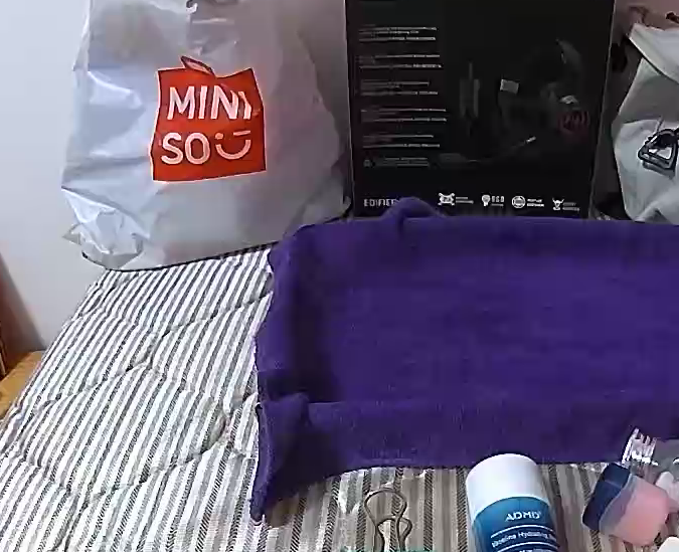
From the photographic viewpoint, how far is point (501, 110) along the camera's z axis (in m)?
0.496

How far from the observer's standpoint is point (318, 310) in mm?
414

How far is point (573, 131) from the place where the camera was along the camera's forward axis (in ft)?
1.624

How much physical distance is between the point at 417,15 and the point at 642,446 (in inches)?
14.45

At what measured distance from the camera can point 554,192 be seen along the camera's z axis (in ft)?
1.726

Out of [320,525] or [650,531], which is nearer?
[650,531]

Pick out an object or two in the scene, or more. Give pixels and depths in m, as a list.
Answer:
- white tube [519, 548]: 0.216 m
- purple towel tray [525, 331]: 0.387 m

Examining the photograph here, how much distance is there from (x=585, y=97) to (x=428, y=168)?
14.9 cm

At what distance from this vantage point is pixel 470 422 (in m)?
0.287

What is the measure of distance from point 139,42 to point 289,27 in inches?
4.29

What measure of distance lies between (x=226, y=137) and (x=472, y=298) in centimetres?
21.3

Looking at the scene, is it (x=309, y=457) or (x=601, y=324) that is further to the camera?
(x=601, y=324)

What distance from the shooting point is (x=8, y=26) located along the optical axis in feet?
1.962

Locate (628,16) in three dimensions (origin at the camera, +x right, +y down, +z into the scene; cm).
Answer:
(24.1, -25.3, 48.6)

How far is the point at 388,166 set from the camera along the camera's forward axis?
0.537m

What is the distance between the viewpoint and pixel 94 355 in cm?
43.1

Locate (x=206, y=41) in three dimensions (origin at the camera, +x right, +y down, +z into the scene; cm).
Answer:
(-9.2, -16.3, 39.5)
